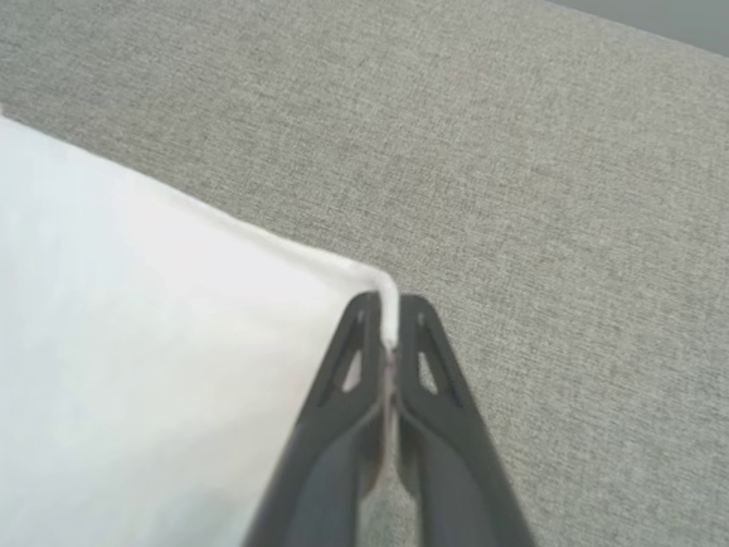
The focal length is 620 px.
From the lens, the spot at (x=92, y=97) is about twenty-one centimetres away.
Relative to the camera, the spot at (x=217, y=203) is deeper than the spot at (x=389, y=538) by three centimetres.
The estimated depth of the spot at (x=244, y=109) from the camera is twenty-one centimetres.
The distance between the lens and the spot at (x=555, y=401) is eighteen centimetres.
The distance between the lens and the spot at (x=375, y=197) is twenty centimetres.
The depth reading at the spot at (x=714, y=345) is nineteen centimetres.
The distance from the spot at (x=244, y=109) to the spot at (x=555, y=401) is fourteen centimetres.
